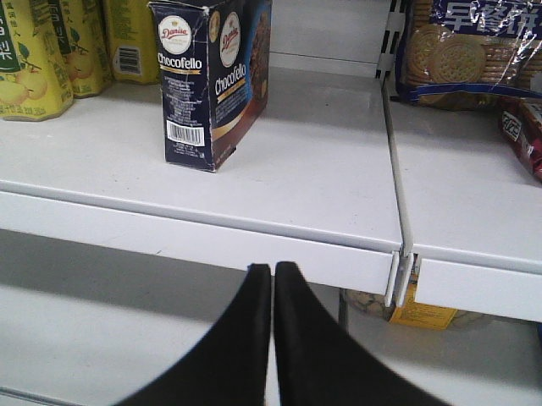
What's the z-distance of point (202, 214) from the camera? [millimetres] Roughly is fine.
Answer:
roughly 289mm
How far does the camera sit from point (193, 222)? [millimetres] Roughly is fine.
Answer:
roughly 288mm
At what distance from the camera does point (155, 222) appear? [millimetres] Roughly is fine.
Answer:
roughly 290mm
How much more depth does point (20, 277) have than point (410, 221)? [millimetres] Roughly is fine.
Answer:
roughly 360mm
